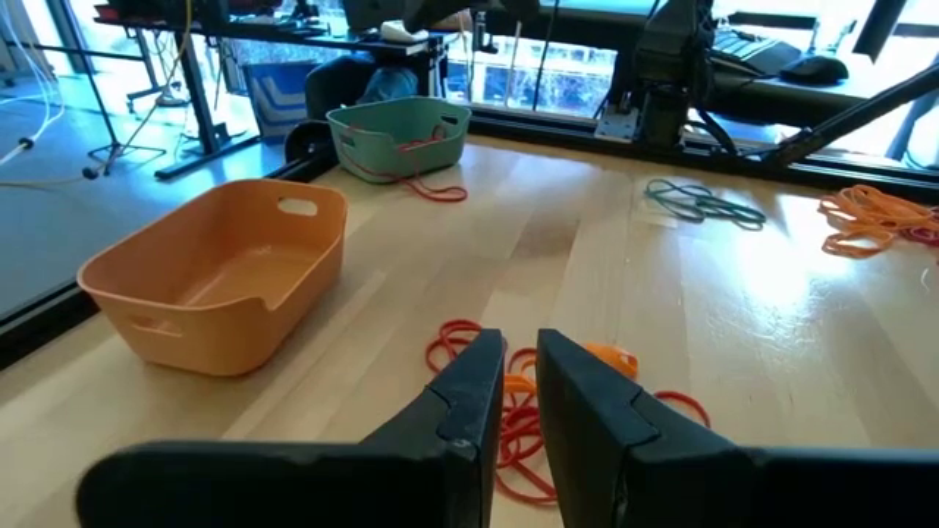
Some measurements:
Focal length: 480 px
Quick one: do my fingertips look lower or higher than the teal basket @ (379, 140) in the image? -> The fingertips are lower in the image.
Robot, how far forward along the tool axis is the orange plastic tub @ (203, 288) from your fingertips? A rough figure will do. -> Estimated 21 centimetres.
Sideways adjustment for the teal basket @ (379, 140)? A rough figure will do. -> For the teal basket @ (379, 140): 11 centimetres to the left.
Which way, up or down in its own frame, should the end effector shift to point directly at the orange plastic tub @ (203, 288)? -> To aim directly at the orange plastic tub @ (203, 288), the end effector must shift, in its own frame, down.
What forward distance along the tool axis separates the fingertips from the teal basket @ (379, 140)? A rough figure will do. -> That'd be 40 centimetres.
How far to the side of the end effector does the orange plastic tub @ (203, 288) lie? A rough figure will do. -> Around 20 centimetres to the left.
